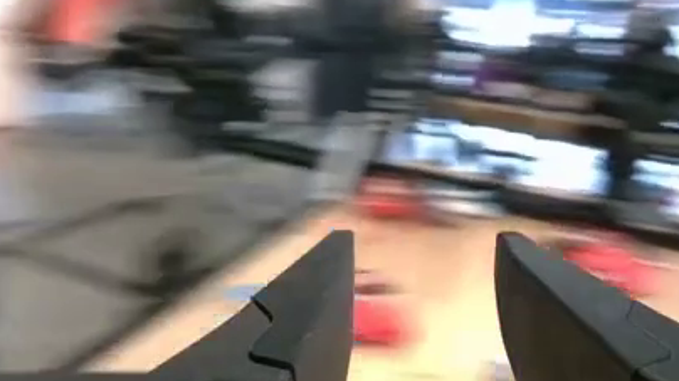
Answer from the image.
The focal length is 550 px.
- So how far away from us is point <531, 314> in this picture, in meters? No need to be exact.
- About 0.09m.
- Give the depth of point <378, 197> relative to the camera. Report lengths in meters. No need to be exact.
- I'd estimate 0.74m.
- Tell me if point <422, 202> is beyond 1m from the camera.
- no
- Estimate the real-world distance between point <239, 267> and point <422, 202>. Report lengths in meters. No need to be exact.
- roughly 0.31m
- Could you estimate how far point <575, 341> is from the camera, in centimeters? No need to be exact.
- Point <575, 341> sits about 7cm away.
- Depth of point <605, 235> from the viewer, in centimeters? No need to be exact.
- About 70cm.
